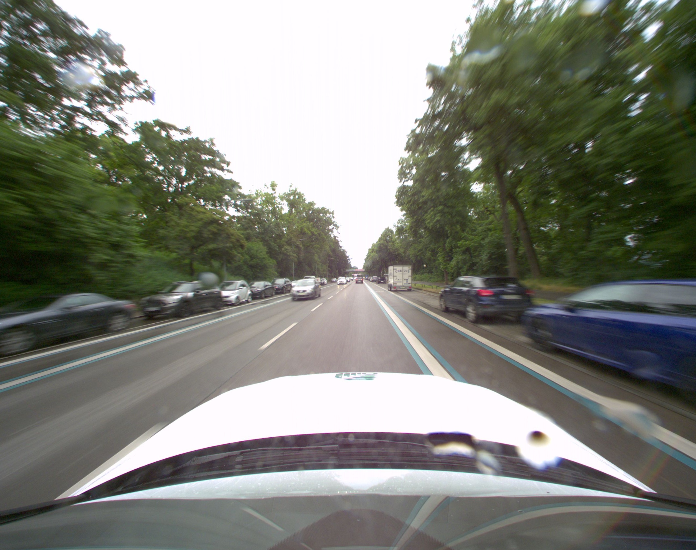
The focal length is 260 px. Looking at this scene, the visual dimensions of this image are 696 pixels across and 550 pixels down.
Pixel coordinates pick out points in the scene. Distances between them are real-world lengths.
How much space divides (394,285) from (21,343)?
22.7m

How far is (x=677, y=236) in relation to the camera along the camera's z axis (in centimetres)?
963

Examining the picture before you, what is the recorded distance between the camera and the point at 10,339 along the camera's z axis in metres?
5.75

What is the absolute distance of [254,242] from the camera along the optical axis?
30923 mm

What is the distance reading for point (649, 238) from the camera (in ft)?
36.3

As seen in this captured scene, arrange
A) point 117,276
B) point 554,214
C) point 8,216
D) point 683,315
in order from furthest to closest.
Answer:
point 554,214 → point 117,276 → point 8,216 → point 683,315

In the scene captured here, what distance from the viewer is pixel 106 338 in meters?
7.10

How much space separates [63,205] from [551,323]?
14.0 m

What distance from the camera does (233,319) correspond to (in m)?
9.72

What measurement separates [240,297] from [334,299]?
5992 mm

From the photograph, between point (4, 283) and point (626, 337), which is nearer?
point (626, 337)

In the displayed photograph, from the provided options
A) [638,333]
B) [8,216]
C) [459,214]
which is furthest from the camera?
[459,214]

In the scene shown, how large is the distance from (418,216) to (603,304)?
58.7 ft

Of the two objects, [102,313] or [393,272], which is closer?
[102,313]

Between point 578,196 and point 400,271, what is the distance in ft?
46.5

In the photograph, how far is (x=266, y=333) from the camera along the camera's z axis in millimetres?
6786

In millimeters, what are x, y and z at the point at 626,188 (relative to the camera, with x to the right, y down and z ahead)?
(12058, -3689, 11479)

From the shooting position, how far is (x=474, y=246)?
101ft

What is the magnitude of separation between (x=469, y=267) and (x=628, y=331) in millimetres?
26414

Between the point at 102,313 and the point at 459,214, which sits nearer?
the point at 102,313

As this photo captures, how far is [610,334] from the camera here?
3.74 meters

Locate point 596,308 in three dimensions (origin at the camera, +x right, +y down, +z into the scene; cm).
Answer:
(379, 55, 405)

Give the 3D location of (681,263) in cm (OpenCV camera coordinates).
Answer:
(1234, -37, 978)
